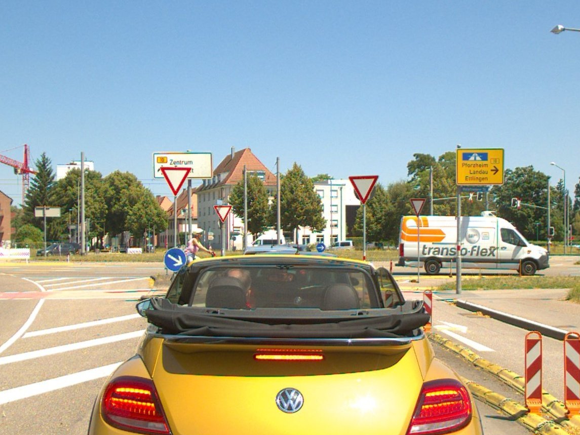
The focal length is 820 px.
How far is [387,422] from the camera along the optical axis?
3.23 meters

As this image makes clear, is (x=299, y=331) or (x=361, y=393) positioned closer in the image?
(x=361, y=393)

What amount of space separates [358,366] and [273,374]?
0.36 meters

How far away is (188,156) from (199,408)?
888 inches

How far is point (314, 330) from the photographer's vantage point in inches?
140

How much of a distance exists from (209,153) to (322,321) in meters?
22.1

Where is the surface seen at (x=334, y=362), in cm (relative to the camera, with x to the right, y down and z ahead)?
(19, 58, 343)

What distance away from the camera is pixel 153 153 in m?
25.1

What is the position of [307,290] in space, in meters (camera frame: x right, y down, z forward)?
(0.10, 0.40, 4.62)

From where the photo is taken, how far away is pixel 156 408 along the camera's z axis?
3.43 m

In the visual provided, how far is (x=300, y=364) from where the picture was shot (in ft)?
11.2

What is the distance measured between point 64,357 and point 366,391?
28.3ft

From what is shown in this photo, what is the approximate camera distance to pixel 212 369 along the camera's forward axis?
338cm

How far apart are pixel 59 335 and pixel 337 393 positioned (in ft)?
38.7

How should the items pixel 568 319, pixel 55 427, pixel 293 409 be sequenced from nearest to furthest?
pixel 293 409 < pixel 55 427 < pixel 568 319

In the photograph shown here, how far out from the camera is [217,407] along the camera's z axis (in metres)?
3.27

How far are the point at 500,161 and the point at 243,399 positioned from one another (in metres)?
23.6

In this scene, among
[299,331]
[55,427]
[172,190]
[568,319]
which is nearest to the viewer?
[299,331]

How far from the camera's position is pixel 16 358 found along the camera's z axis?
37.0ft

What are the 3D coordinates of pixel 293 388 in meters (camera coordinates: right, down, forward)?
(0.01, 0.66, 3.27)

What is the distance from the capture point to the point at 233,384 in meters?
3.34

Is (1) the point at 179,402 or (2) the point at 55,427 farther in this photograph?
(2) the point at 55,427
